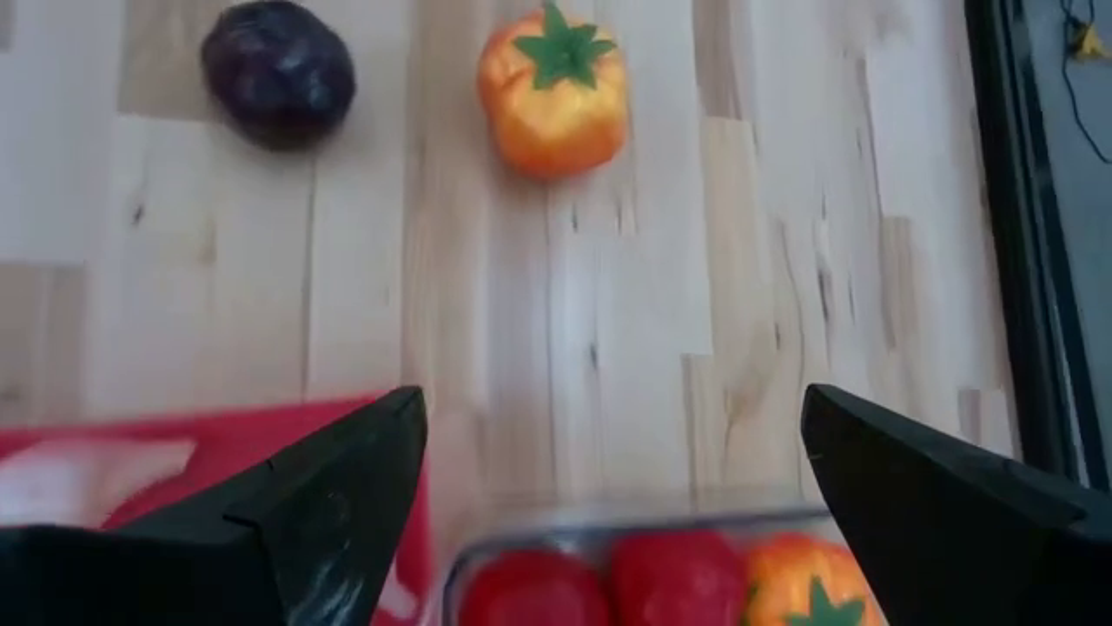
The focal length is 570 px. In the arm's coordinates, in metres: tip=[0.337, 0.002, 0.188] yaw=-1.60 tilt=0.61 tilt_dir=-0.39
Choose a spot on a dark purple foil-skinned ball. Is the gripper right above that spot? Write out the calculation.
Dark purple foil-skinned ball: pixel (275, 59)
Spot straight below the gripper: (494, 427)
Error right in the picture ~ -0.108 m
Error up in the picture ~ 0.154 m
Picture right, in the arm's axes = (cos(yaw), sin(yaw)) = (cos(-1.60), sin(-1.60)) = (-0.029, -1.000)
Picture up, in the arm's axes = (-sin(yaw), cos(yaw)) = (1.000, -0.029)
Move = error right * picture right + error up * picture up = -0.108 * (-0.029, -1.000) + 0.154 * (1.000, -0.029) = (0.157, 0.104) m
Goal = tip + move = (0.337, 0.002) + (0.157, 0.104) = (0.494, 0.106) m
Length of the move = sqrt(0.157**2 + 0.104**2) = 0.188 m
Lined up (within 0.02 m)? 0.188 >= 0.02, so no
